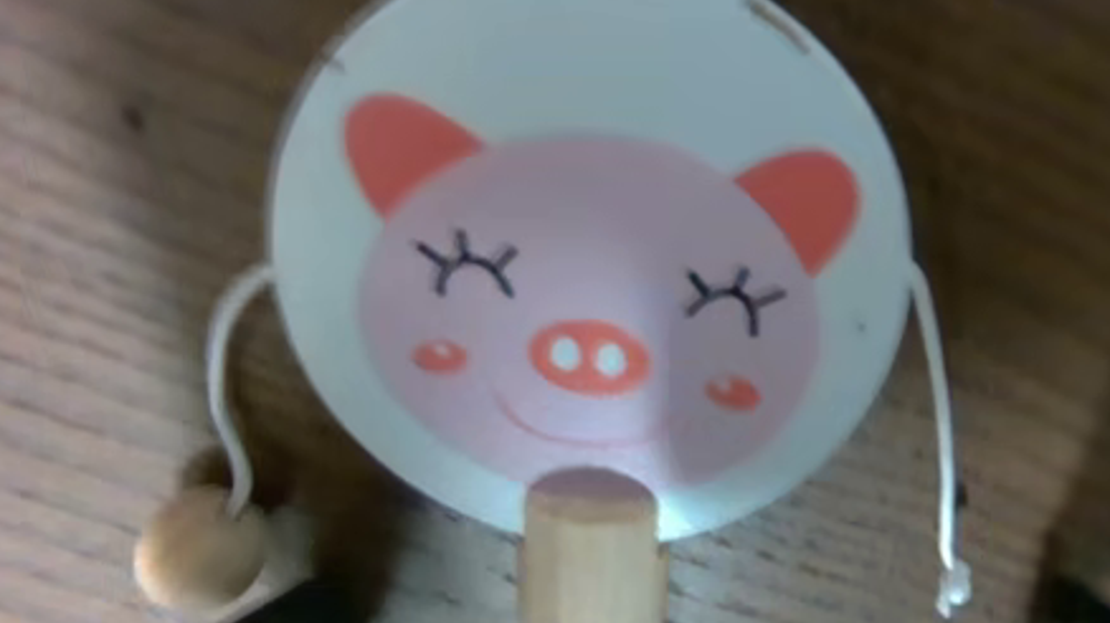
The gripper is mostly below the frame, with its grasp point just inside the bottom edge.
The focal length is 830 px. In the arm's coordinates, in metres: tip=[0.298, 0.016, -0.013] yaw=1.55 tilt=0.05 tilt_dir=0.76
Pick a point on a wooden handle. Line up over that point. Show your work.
Wooden handle: pixel (594, 555)
Where the gripper would land: (667, 621)
Gap right in the image ≈ -0.006 m
Gap up in the image ≈ 0.022 m
Image right, in the arm's axes = (cos(yaw), sin(yaw)) = (cos(1.55), sin(1.55)) = (0.021, 1.000)
Image up, in the arm's axes = (-sin(yaw), cos(yaw)) = (-1.000, 0.021)
Move = gap right * image right + gap up * image up = -0.006 * (0.021, 1.000) + 0.022 * (-1.000, 0.021) = (-0.022, -0.006) m
Target = tip + move = (0.298, 0.016) + (-0.022, -0.006) = (0.276, 0.010) m
Distance to move = sqrt((-0.022)^2 + (-0.006)^2) = 0.023 m
Lined up before moving (within 0.02 m)? 0.023 >= 0.02, so no
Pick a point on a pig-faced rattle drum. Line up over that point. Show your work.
Pig-faced rattle drum: pixel (594, 274)
Where the gripper would land: (667, 621)
Gap right in the image ≈ -0.006 m
Gap up in the image ≈ 0.048 m
Image right, in the arm's axes = (cos(yaw), sin(yaw)) = (cos(1.55), sin(1.55)) = (0.021, 1.000)
Image up, in the arm's axes = (-sin(yaw), cos(yaw)) = (-1.000, 0.021)
Move = gap right * image right + gap up * image up = -0.006 * (0.021, 1.000) + 0.048 * (-1.000, 0.021) = (-0.048, -0.005) m
Target = tip + move = (0.298, 0.016) + (-0.048, -0.005) = (0.250, 0.011) m
Distance to move = sqrt((-0.048)^2 + (-0.005)^2) = 0.048 m
Lined up before moving (within 0.02 m)? 0.048 >= 0.02, so no
